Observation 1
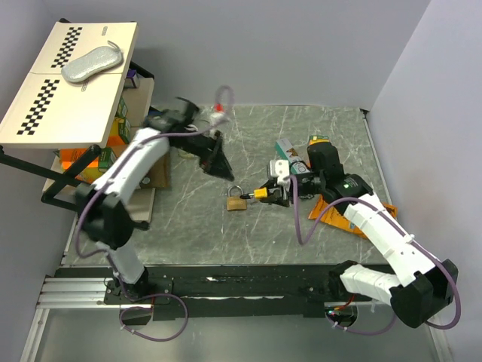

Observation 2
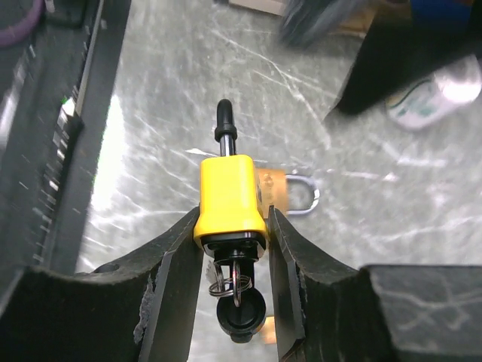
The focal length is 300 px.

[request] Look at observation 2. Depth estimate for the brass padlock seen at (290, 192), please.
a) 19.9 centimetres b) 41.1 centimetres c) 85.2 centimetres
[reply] b) 41.1 centimetres
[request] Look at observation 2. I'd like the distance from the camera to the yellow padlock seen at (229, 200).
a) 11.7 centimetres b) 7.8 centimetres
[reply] a) 11.7 centimetres
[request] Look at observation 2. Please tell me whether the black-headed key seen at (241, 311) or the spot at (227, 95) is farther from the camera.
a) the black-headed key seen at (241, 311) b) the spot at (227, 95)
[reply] b) the spot at (227, 95)
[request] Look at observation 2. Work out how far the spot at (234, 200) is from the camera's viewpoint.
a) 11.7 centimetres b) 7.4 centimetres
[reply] a) 11.7 centimetres
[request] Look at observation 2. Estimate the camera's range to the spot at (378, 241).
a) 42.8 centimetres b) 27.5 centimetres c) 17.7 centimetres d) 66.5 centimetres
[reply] a) 42.8 centimetres
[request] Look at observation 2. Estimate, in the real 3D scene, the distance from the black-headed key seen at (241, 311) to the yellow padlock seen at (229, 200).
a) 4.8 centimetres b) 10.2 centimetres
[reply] a) 4.8 centimetres
